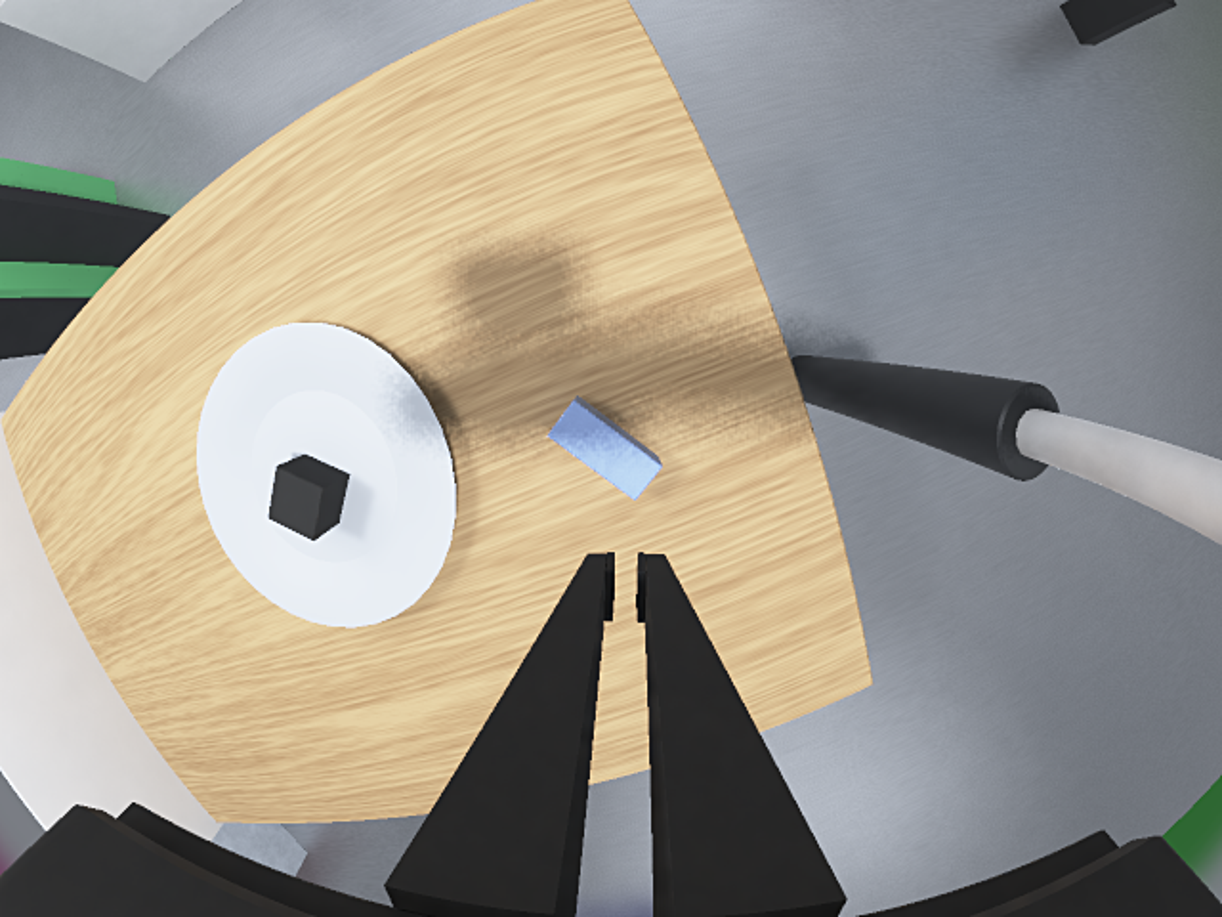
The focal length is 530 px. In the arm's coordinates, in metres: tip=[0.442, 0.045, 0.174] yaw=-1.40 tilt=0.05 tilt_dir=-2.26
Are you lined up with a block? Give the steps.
Block: at (606, 447)
Spot straight below the gripper: (617, 440)
Error right in the image ≈ -0.008 m
Error up in the image ≈ -0.006 m
Image right, in the arm's axes = (cos(yaw), sin(yaw)) = (cos(-1.40), sin(-1.40)) = (0.170, -0.985)
Image up, in the arm's axes = (-sin(yaw), cos(yaw)) = (0.985, 0.170)
Move = error right × image right + error up × image up = -0.008 × (0.170, -0.985) + (-0.006) × (0.985, 0.170) = (-0.007, 0.007) m
Goal = tip + move = (0.442, 0.045) + (-0.007, 0.007) = (0.435, 0.052) m
Distance to move = √((-0.007)² + 0.007²) = 0.010 m
Lined up (within 0.02 m)? 0.010 < 0.02, so yes
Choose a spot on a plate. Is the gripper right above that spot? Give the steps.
Plate: at (342, 428)
Spot straight below the gripper: (617, 440)
Error right in the image ≈ -0.219 m
Error up in the image ≈ 0.002 m
Image right, in the arm's axes = (cos(yaw), sin(yaw)) = (cos(-1.40), sin(-1.40)) = (0.170, -0.985)
Image up, in the arm's axes = (-sin(yaw), cos(yaw)) = (0.985, 0.170)
Move = error right × image right + error up × image up = -0.219 × (0.170, -0.985) + 0.002 × (0.985, 0.170) = (-0.035, 0.216) m
Goal = tip + move = (0.442, 0.045) + (-0.035, 0.216) = (0.407, 0.261) m
Distance to move = √((-0.035)² + 0.216²) = 0.219 m
Lined up (within 0.02 m)? 0.219 ≥ 0.02, so no
